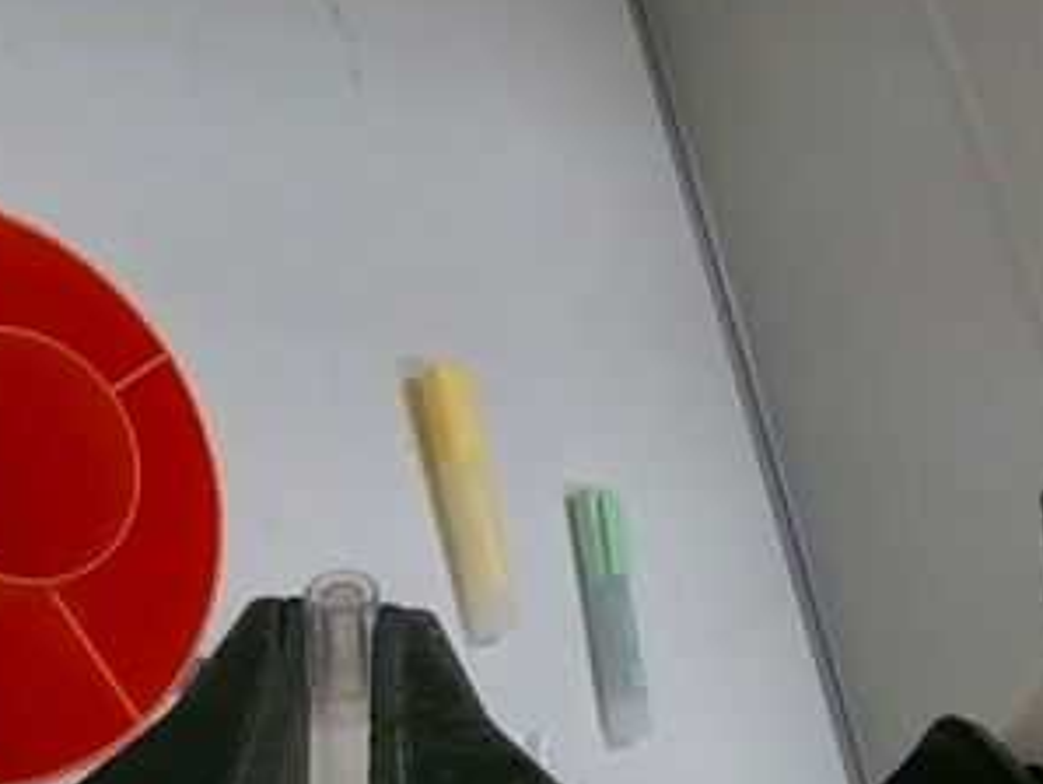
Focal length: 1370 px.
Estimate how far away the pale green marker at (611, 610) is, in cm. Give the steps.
Actual span ≈ 11.8 cm
Edges: (593, 489), (632, 741)
Span in the image = √((632 − 593)² + (741 − 489)²) = 255 px
Distance = focal length × actual span / span in the image = 1370 × 11.8 / 255 = 63.4 cm
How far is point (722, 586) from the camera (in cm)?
72.4
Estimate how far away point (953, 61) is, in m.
0.783
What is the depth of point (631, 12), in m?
0.824
